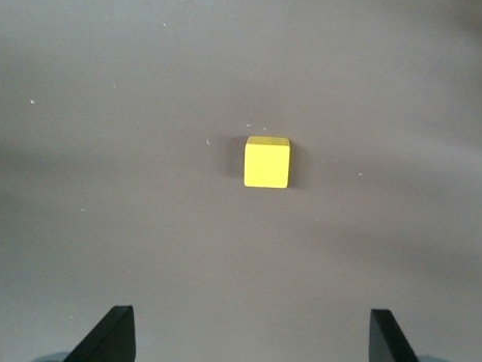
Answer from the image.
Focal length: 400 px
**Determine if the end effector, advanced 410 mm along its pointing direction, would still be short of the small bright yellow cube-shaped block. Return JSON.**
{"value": false}

